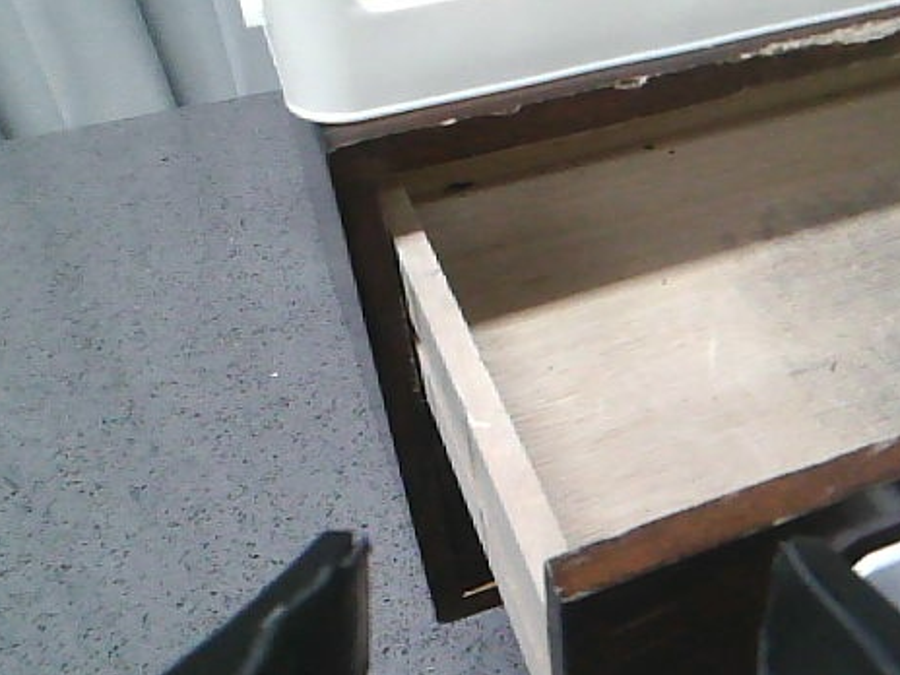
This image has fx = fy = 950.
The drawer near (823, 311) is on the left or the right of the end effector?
Right
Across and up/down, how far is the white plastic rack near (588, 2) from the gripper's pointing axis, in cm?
0.8 centimetres right, 6.4 centimetres up
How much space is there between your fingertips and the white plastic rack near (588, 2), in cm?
~17.9 centimetres
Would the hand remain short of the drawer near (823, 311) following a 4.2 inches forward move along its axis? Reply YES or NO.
YES
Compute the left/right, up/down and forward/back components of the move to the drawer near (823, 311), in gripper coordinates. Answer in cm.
8.6 centimetres right, 3.2 centimetres down, 19.5 centimetres forward
